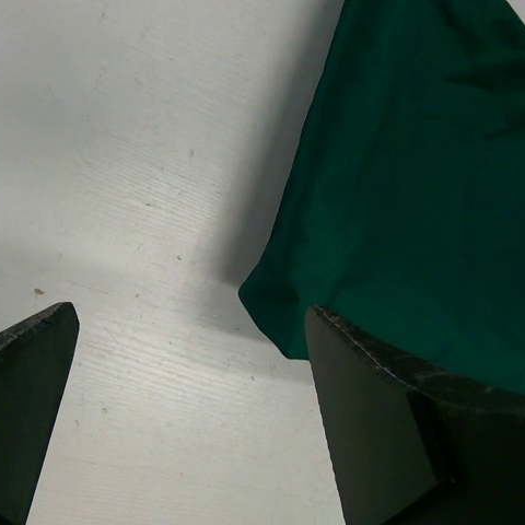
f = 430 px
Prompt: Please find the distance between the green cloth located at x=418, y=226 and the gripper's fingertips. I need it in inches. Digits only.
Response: 10.5

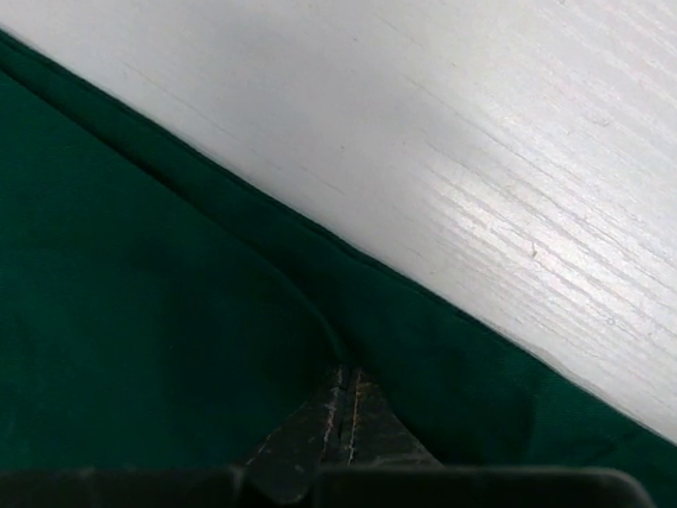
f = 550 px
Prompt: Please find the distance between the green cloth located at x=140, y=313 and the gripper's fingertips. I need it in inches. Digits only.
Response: 2.5

